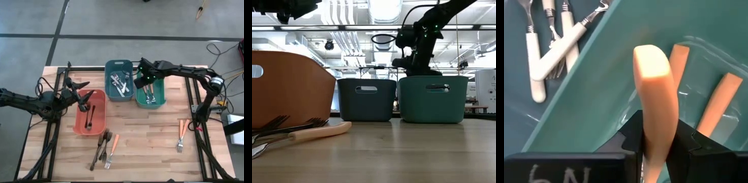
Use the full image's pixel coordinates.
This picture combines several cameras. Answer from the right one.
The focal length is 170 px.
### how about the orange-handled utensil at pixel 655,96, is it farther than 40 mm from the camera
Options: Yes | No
Yes

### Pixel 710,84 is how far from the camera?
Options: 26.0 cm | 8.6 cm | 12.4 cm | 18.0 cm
18.0 cm

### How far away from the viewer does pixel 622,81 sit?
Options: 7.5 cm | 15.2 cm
15.2 cm

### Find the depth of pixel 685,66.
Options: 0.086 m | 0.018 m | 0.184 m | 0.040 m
0.184 m

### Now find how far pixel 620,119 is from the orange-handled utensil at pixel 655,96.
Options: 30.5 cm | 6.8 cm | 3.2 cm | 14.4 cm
14.4 cm

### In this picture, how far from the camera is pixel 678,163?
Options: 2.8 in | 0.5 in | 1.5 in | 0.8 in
2.8 in

